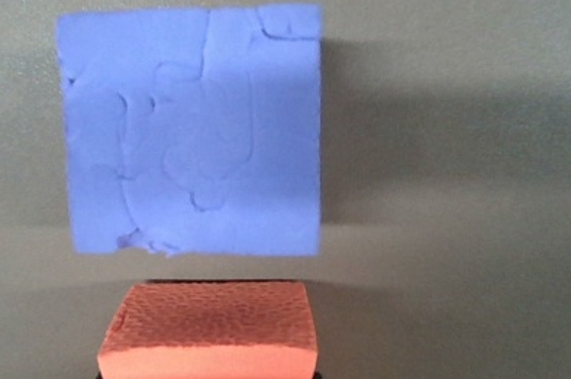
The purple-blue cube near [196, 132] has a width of 6.0 cm.
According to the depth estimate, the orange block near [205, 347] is 14.4 cm from the camera.
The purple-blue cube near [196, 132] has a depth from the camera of 13.3 cm.
